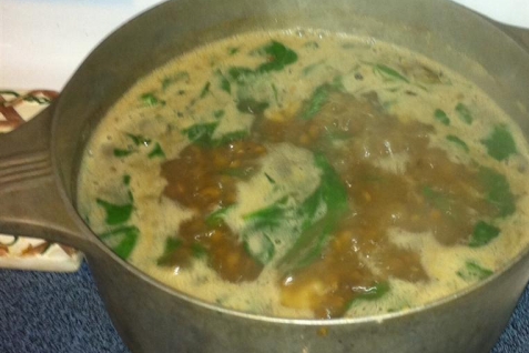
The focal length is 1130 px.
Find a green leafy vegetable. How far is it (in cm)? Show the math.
Position in the image: (316, 221)
Edge pixels: (298, 269), (334, 169)
Span in pixels = sqrt((334 - 298)^2 + (269 - 169)^2) = 106 px
Physical span: about 5.6 cm
Distance = focal length * physical span / span in pixels = 1130 * 5.6 / 106 = 59.7 cm
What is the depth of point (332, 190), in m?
0.608
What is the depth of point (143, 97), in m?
0.672
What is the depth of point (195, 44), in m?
0.694
